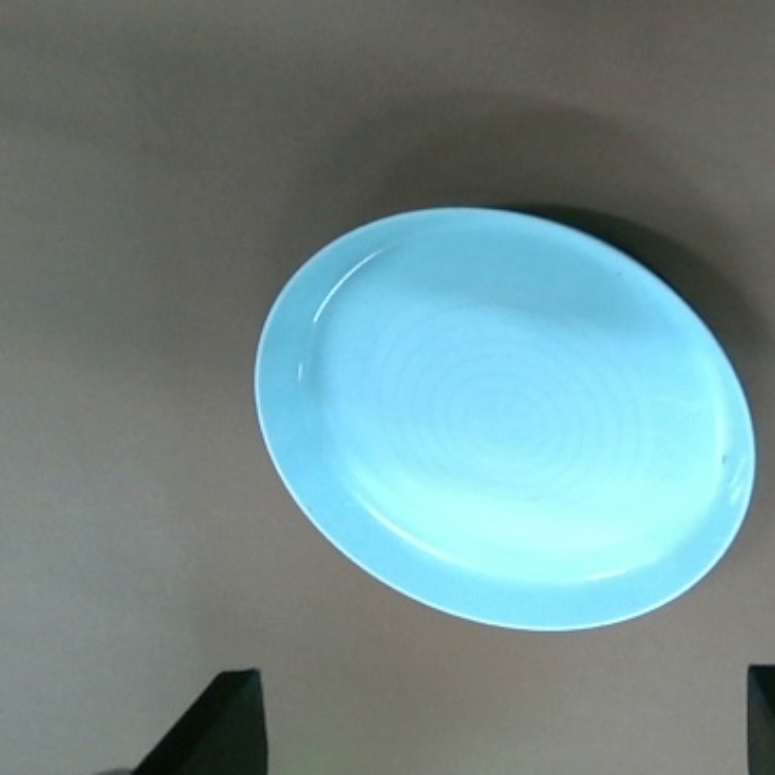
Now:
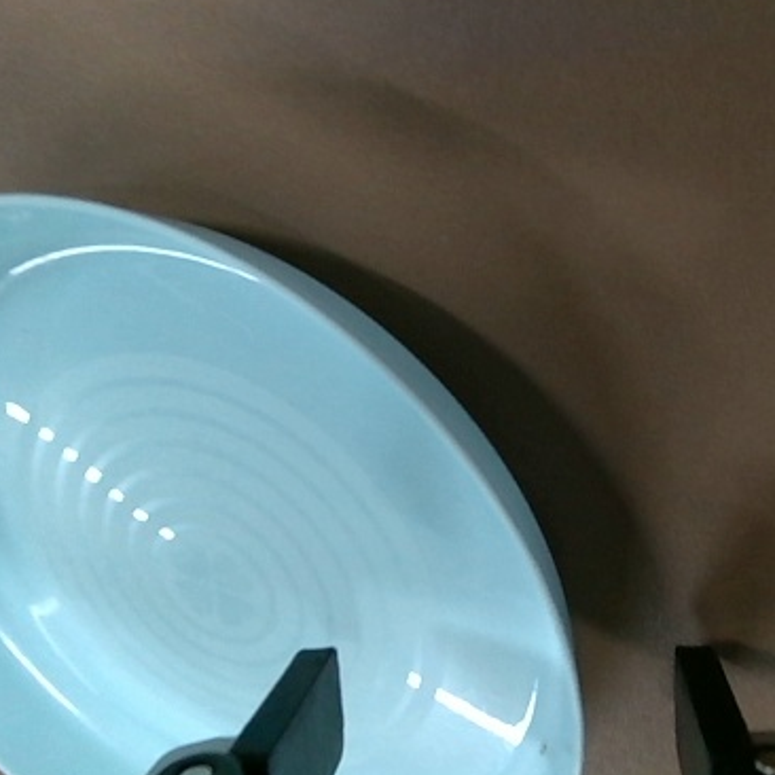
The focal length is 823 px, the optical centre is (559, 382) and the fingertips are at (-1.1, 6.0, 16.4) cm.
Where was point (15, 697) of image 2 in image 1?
[396, 554]
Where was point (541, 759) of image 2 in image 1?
[724, 466]
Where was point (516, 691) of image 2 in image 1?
[705, 424]
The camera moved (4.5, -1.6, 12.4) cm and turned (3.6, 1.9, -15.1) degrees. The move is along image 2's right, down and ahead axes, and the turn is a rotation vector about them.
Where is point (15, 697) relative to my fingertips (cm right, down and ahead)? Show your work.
Same point in image 1: (396, 554)
Lens distortion: small
Without the rotation = (396, 554) rotated by (-3.6, -1.9, 15.1) degrees = (318, 556)
Disparity in x = 318 - 15 = 303 px
Pixels from centre = 318 - 559 = -241 px
Depth = (focal length * move right - pixels from centre * move ahead) / disparity = (823 * 4.5 - (-241) * 12.4) / 303 = (3703.5 - (-2988.4)) / 303 = 6691.9 / 303 = 22.1 cm
Right of the camera ≈ -14.8 cm
Down from the camera ≈ 8.6 cm
From the fingertips = (right, down, depth) - fingertips = (-14.8, 8.6, 22.1) - (-1.1, 6.0, 16.4) = (-13.7, 2.6, 5.7) cm
If I closed now, would that point be between the fingertips? no
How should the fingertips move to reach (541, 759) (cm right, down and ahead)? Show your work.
Same point in image 1: (724, 466)
Lens distortion: small
Without the rotation = (724, 466) rotated by (-3.6, -1.9, 15.1) degrees = (663, 554)
Disparity in y = 554 - 759 = -205 px
Pixels from centre = 554 - 382 = 172 px
Depth = (focal length * move down - pixels from centre * move ahead) / disparity = (823 * (-1.6) - 172 * 12.4) / (-205) = (-1316.8 - 2132.8) / (-205) = -3449.6 / (-205) = 16.8 cm
Right of the camera = (x - centre x) * depth / focal length = (541 - 559) * 16.8 / 823 = -0.4 cm
Down from the camera = (y - centre y) * depth / focal length = (759 - 382) * 16.8 / 823 = 7.7 cm
From the fingertips = (right, down, depth) - fingertips = (-0.4, 7.7, 16.8) - (-1.1, 6.0, 16.4) = (0.7, 1.7, 0.4) cm
If I closed now, would that point be between the fingertips? no
